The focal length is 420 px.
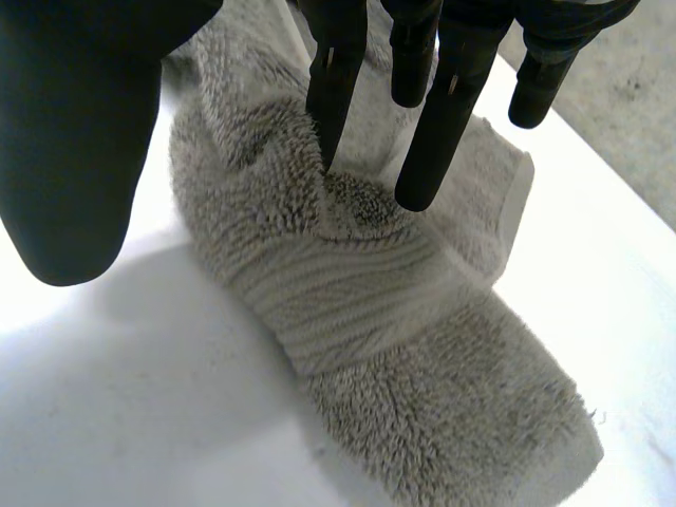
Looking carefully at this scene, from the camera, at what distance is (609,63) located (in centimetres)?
51.5

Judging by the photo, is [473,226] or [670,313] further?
[670,313]

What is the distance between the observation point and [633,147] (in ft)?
1.686

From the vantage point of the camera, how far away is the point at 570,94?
558 millimetres

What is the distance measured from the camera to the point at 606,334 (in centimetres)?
25.3

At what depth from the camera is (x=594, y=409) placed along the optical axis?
20.8 cm

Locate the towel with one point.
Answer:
(350,286)

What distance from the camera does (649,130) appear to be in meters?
0.499

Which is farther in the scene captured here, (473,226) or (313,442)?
(473,226)

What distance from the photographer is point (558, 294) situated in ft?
0.823

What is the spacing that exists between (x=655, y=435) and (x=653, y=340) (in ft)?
0.271

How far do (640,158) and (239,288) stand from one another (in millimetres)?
568

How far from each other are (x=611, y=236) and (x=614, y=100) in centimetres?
26.8

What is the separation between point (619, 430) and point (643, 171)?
42.7cm

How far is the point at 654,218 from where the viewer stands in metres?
0.481

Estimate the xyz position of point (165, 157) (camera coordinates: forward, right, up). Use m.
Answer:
(0.155, -0.063, 0.034)

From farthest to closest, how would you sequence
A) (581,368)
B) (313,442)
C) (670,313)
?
(670,313), (581,368), (313,442)

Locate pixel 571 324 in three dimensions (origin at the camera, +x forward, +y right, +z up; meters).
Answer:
(0.240, 0.138, -0.043)
